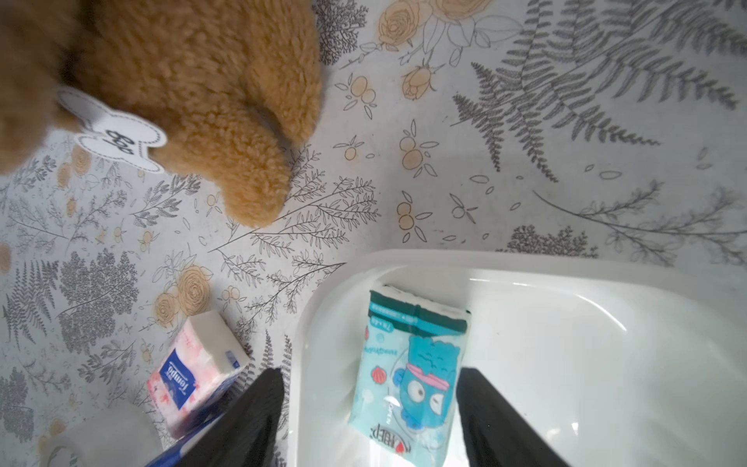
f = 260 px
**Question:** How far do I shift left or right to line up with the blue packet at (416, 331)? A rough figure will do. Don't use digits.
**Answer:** right: two centimetres

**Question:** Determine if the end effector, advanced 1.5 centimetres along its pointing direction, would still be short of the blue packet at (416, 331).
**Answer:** yes

